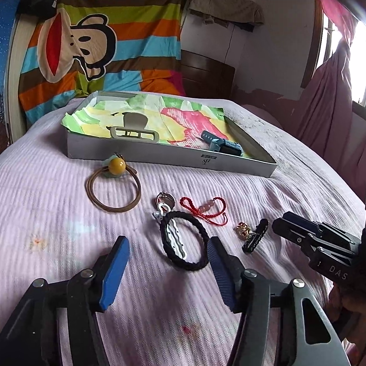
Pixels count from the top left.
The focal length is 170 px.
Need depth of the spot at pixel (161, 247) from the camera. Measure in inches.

Roughly 4.9 inches

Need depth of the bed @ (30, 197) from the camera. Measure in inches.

Roughly 3.9 inches

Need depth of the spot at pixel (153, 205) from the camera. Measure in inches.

Roughly 6.4 inches

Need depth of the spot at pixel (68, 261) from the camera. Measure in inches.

Roughly 3.4 inches

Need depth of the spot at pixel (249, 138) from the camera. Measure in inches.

Roughly 14.7 inches

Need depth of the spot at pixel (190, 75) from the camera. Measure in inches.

Roughly 56.7 inches

